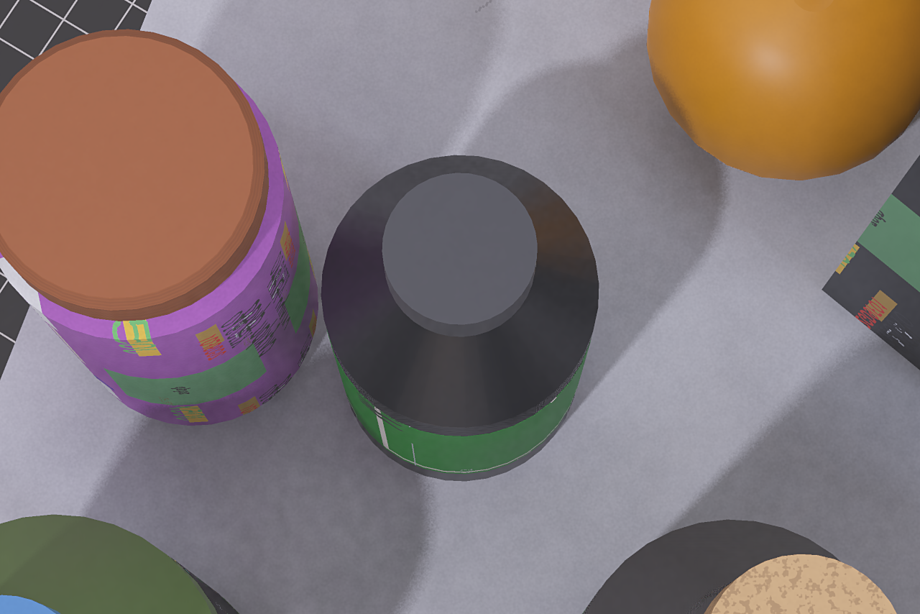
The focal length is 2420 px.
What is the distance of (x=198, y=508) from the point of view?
590mm

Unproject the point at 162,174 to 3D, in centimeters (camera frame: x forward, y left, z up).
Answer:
(45.9, 5.7, 2.5)

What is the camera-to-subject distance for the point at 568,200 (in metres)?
0.604

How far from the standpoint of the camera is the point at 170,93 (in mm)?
462

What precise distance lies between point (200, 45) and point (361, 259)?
139mm

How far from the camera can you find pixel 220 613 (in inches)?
19.37

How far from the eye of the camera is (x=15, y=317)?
1.367 metres

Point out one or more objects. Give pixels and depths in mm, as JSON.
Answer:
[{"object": "bottle", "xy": [460, 314], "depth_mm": 465}]

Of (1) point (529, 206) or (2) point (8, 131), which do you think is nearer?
(2) point (8, 131)

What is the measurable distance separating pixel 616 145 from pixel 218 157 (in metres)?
0.170

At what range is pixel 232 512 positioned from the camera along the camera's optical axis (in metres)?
0.589

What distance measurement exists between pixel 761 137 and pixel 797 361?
66 millimetres

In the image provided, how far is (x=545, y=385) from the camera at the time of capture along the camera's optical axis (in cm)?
50.0

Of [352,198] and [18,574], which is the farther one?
[352,198]

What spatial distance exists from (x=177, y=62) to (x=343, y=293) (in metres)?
0.064

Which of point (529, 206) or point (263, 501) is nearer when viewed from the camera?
point (529, 206)

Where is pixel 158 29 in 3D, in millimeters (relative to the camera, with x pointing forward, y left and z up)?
(613, 76, 70)

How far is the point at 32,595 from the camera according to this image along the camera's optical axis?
17.39 inches
